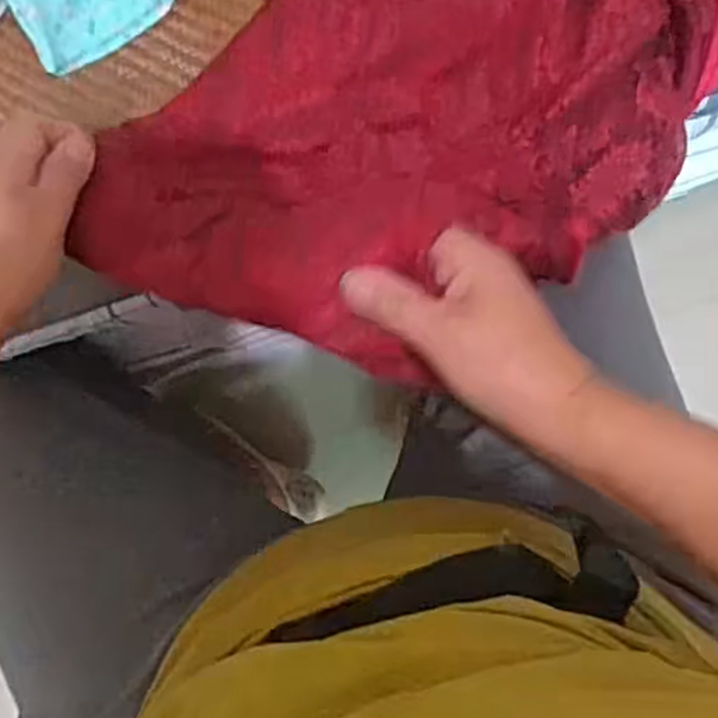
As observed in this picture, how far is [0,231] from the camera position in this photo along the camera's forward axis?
14.61 inches

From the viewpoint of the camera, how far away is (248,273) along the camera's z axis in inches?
15.95

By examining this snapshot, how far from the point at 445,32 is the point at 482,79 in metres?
0.036

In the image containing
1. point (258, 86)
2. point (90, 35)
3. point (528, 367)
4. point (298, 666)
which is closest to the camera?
point (298, 666)

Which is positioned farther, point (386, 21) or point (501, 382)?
point (386, 21)

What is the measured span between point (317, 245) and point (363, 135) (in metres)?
0.122

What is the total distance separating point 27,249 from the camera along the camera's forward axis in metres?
0.382

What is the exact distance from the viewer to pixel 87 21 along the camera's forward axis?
0.537 metres

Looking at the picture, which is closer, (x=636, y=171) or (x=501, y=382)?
(x=501, y=382)

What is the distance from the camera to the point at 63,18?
53.0cm

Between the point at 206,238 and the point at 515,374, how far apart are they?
16.3 centimetres

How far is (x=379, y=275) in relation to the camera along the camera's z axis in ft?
1.271

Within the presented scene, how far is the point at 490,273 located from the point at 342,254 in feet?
0.230

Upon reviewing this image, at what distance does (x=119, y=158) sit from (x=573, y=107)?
278mm

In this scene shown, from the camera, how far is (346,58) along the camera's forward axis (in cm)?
50.2

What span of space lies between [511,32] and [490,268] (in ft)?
0.690

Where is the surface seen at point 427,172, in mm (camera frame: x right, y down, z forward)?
(40, -110, 490)

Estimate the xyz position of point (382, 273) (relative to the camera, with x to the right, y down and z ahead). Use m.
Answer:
(0.011, -0.040, 0.387)

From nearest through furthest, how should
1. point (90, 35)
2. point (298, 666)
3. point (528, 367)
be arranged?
point (298, 666), point (528, 367), point (90, 35)

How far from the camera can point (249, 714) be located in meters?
0.297

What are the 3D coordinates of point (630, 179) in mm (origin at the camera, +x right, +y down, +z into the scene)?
(170, -113, 524)

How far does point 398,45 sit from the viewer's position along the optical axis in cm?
50.5
